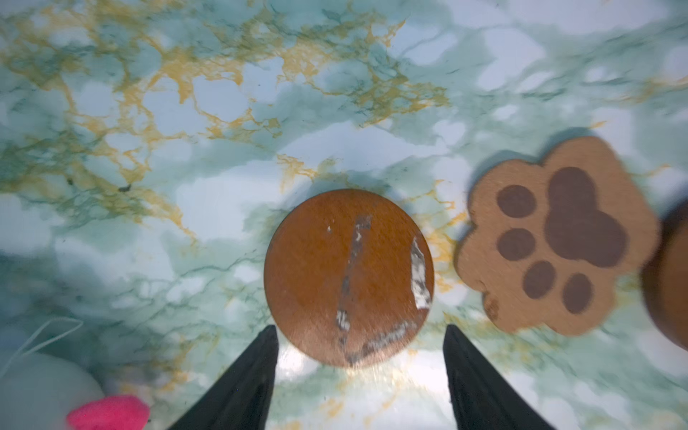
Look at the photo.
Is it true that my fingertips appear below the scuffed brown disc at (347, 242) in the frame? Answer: yes
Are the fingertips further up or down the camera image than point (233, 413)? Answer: up
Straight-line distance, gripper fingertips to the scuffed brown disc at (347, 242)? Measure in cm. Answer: 5.6 centimetres
